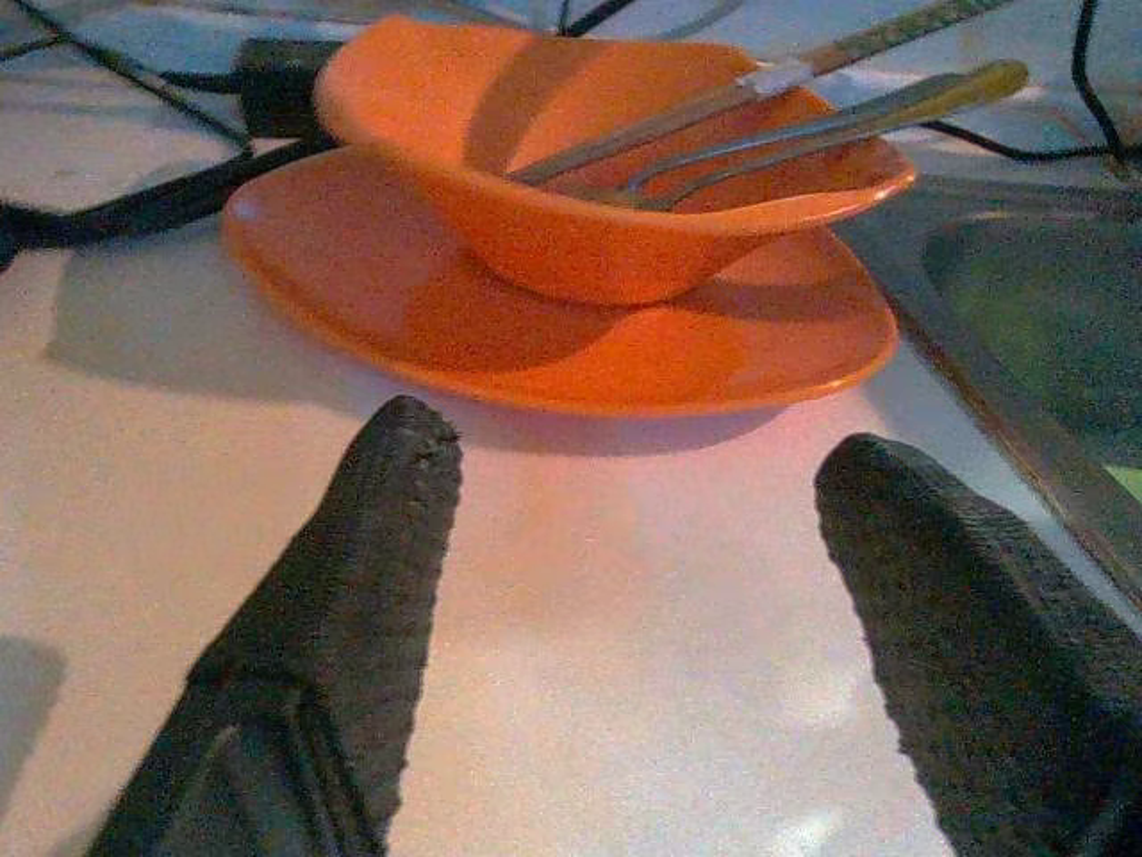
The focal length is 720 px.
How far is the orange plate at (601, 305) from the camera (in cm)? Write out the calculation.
Physical span ~ 20.5 cm
Edges: (227, 240), (888, 355)
Span in pixels = sqrt((888 - 227)**2 + (355 - 240)**2) = 671 px
Depth = focal length * physical span / span in pixels = 720 * 20.5 / 671 = 22.0 cm
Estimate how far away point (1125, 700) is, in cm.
5.6
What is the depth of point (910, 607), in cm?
8.0
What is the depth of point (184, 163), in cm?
29.7
